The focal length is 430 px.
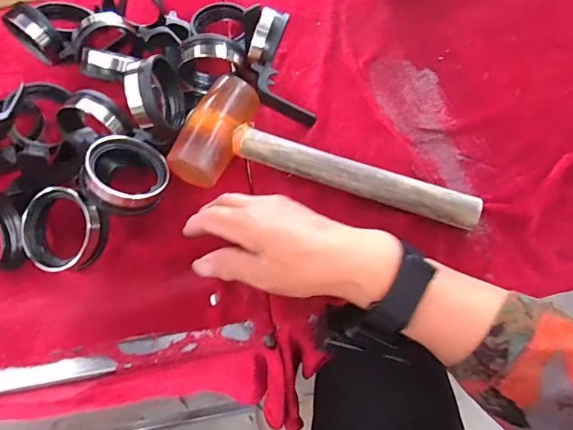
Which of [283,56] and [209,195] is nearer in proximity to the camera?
[209,195]

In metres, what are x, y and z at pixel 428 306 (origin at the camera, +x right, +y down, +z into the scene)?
(0.094, 0.060, 0.287)

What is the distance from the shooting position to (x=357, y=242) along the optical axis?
11.98 inches

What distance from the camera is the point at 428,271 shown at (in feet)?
0.92

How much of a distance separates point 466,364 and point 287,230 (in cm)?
14.8

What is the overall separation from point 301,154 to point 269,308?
5.48 inches

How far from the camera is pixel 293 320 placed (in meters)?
0.37

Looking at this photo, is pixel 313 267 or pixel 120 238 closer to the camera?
pixel 313 267

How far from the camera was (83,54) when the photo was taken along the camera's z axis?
0.43m

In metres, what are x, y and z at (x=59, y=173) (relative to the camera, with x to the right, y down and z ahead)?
(-0.223, -0.041, 0.414)

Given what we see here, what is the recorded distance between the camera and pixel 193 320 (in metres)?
0.37

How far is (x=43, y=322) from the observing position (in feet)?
1.20

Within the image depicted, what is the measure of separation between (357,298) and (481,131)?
0.24m

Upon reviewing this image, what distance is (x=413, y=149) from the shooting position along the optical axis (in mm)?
422

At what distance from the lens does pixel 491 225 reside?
380 millimetres

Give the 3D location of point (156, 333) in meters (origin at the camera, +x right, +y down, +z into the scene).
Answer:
(-0.108, 0.097, 0.361)

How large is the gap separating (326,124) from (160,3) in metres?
0.25

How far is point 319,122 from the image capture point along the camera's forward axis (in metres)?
0.44

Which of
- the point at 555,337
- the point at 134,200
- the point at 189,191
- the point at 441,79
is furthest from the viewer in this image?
the point at 441,79

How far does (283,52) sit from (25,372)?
40.6 cm

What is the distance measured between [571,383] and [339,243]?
161 millimetres

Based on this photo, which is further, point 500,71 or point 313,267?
point 500,71

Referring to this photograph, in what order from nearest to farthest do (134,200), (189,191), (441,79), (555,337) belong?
1. (555,337)
2. (134,200)
3. (189,191)
4. (441,79)
